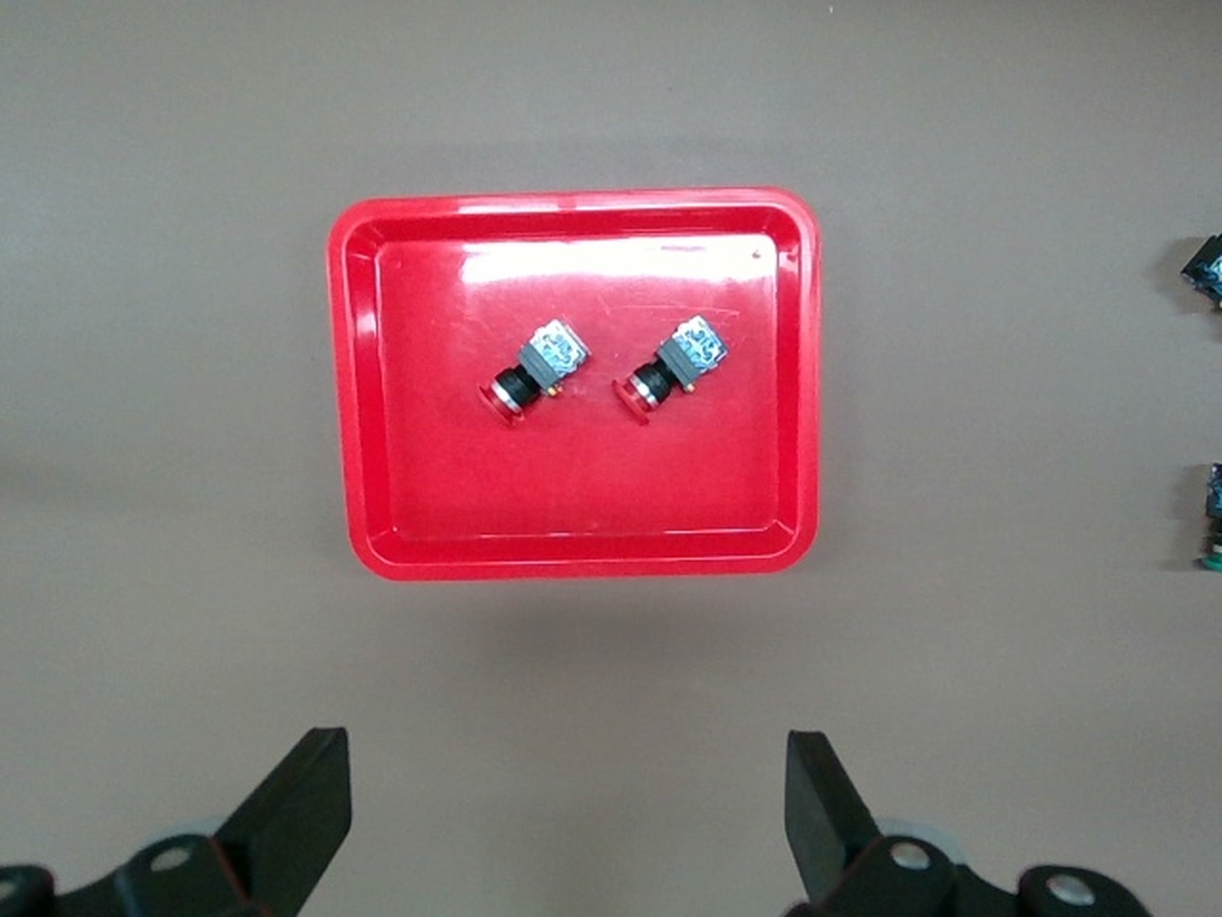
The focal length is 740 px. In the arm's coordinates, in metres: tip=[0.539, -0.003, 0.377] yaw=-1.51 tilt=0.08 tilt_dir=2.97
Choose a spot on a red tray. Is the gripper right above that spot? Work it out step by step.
Red tray: pixel (443, 281)
Where the gripper would land: (613, 462)
Error right in the picture ~ -0.118 m
Error up in the picture ~ 0.131 m
Picture right, in the arm's axes = (cos(yaw), sin(yaw)) = (cos(-1.51), sin(-1.51)) = (0.061, -0.998)
Picture up, in the arm's axes = (-sin(yaw), cos(yaw)) = (0.998, 0.061)
Move = error right * picture right + error up * picture up = -0.118 * (0.061, -0.998) + 0.131 * (0.998, 0.061) = (0.124, 0.126) m
Target = tip + move = (0.539, -0.003) + (0.124, 0.126) = (0.663, 0.123) m
Length of the move = sqrt(0.124**2 + 0.126**2) = 0.177 m
Lined up (within 0.02 m)? 0.177 >= 0.02, so no
